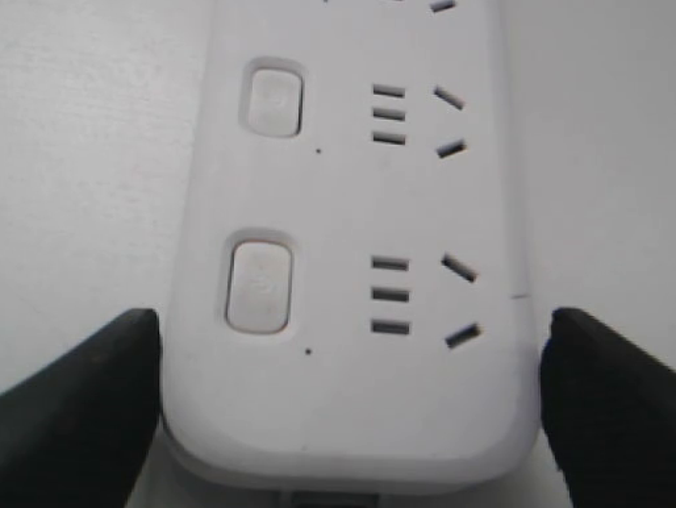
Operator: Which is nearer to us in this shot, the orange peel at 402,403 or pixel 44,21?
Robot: This photo doesn't show any orange peel.
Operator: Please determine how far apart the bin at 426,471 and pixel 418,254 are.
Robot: I don't see the bin anywhere in the frame.
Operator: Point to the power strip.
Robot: 354,411
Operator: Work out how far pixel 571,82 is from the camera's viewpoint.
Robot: About 20.0 cm
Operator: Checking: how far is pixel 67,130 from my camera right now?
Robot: About 15.8 cm
